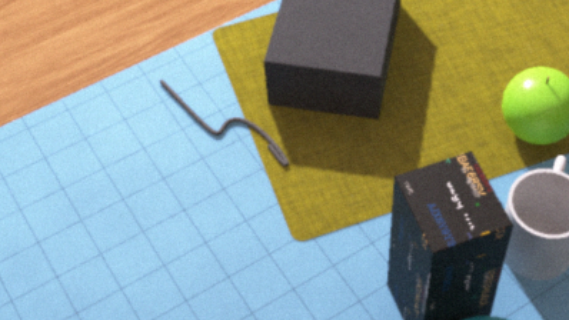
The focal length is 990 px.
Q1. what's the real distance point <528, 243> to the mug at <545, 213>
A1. 3.4in

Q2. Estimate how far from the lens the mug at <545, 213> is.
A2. 37.5in

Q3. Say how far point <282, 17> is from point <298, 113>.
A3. 4.0in

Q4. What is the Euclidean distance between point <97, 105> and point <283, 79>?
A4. 8.0in

